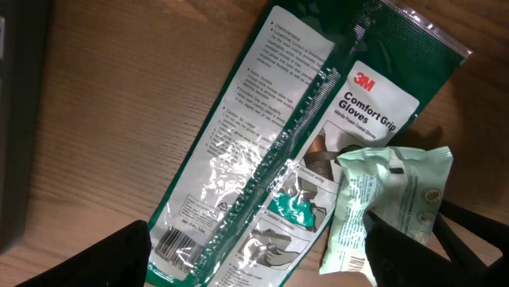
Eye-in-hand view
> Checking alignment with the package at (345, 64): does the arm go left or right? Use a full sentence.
To bring the tool in line with the package at (345, 64), nudge it right.
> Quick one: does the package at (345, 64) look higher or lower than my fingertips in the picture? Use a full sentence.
In the picture, the package at (345, 64) appears higher than the fingertips.
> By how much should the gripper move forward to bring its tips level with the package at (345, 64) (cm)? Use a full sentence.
Looking down the gripper's axis, the fingertips are behind the package at (345, 64) by 12.0 centimeters.
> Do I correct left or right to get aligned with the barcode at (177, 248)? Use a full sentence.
Compared with the jaws, the barcode at (177, 248) is off to the left.
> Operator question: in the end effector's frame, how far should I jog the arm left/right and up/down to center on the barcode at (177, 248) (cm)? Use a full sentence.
The alignment correction needed for the barcode at (177, 248) in the end effector's frame is 7.3 centimeters to the left and 12.1 centimeters down.
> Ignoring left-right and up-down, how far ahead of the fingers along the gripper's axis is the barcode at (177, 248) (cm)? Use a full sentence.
The approach depth from the fingertips to the barcode at (177, 248) is about 10.2 centimeters.
